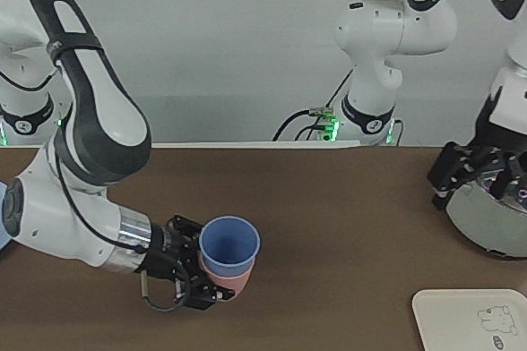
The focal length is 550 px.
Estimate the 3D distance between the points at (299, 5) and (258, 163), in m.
0.716
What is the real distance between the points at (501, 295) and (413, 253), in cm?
17.0
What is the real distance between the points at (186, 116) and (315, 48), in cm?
50.0
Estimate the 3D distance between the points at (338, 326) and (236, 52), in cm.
111.1
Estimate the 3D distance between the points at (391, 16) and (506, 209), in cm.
44.8
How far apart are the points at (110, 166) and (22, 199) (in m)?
0.108
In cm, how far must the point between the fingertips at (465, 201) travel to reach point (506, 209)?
31.3
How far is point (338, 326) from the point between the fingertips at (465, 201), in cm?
33.4
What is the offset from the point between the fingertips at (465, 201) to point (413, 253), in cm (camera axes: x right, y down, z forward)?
5.5, 7.2, 32.6
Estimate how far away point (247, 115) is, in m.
1.997
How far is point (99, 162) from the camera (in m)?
0.635
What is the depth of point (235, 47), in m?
1.759
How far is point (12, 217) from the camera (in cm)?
64.6
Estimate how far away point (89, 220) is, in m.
0.671
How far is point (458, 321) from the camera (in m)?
0.987
